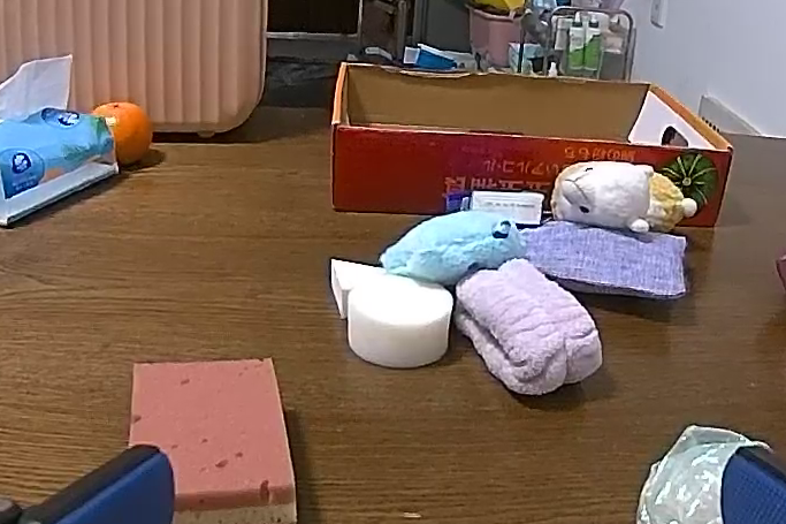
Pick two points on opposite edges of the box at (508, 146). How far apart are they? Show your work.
Real size ≈ 32.6 cm
Edge pixels: (331, 136), (731, 160)
Size in the image = sqrt((731 - 331)^2 + (160 - 136)^2) = 401 px
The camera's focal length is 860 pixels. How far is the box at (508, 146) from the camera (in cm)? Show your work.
Distance from the camera = focal length * real size / size in the image = 860 * 32.6 / 401 = 69.9 cm
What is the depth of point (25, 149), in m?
0.61
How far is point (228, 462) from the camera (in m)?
0.34
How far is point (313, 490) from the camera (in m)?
0.38
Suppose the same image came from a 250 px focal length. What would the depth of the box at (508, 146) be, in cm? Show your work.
Distance from the camera = focal length * real size / size in the image = 250 * 32.6 / 401 = 20.3 cm
